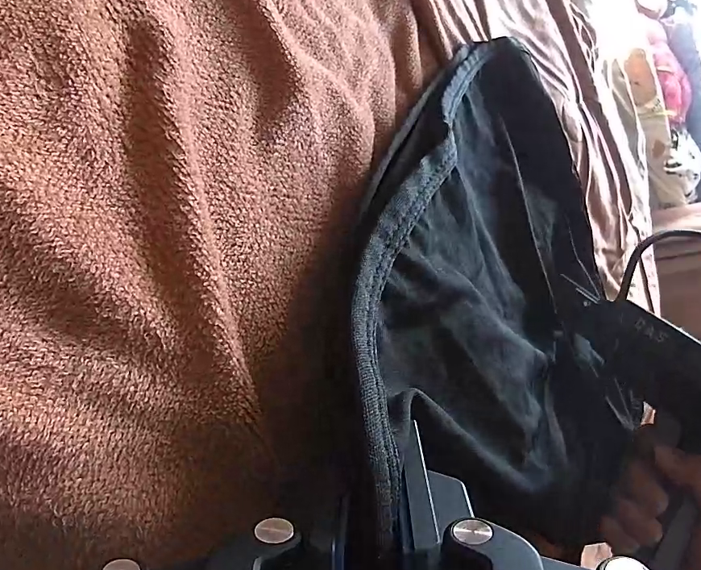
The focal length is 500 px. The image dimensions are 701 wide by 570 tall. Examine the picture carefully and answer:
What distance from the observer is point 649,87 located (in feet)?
4.519

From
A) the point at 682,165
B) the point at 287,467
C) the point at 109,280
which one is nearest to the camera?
the point at 109,280

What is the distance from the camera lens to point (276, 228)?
0.125m

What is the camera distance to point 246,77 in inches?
4.78

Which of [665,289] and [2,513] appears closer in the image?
[2,513]

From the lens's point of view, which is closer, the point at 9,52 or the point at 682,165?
the point at 9,52

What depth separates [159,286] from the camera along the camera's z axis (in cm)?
9.2

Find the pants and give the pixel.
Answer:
(476, 262)

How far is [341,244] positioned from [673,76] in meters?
1.890

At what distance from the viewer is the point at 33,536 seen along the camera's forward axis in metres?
0.065

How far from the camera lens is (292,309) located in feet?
0.409

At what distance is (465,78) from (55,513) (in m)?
0.244

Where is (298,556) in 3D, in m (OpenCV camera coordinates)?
(-0.009, 0.046, 0.075)

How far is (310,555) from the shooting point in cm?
7.5

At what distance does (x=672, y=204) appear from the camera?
5.235 feet

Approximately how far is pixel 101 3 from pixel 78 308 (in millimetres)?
66

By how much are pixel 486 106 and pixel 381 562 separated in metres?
0.240

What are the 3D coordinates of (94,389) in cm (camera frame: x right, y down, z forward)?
(-4.5, 1.8, 7.9)
